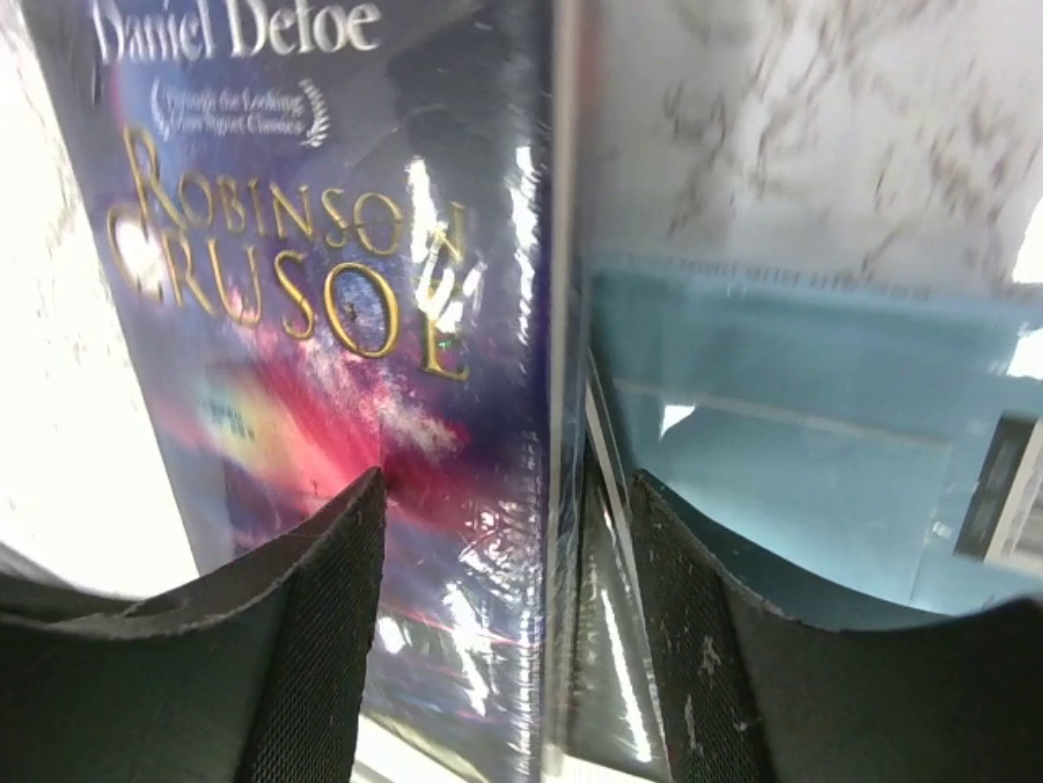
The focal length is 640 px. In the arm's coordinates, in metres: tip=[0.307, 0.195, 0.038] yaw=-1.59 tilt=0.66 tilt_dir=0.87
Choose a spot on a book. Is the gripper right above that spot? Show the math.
Book: at (331, 227)
Going straight down, the gripper lands at: (510, 482)
Error right in the image: about -0.035 m
Error up in the image: about 0.057 m
Image right, in the arm's axes = (cos(yaw), sin(yaw)) = (cos(-1.59), sin(-1.59)) = (-0.019, -1.000)
Image up, in the arm's axes = (-sin(yaw), cos(yaw)) = (1.000, -0.019)
Move = error right * image right + error up * image up = -0.035 * (-0.019, -1.000) + 0.057 * (1.000, -0.019) = (0.058, 0.034) m
New position = tip + move = (0.307, 0.195) + (0.058, 0.034) = (0.365, 0.229) m
Distance to move = sqrt(0.058^2 + 0.034^2) = 0.067 m
Lined up (within 0.02 m)? 0.067 >= 0.02, so no
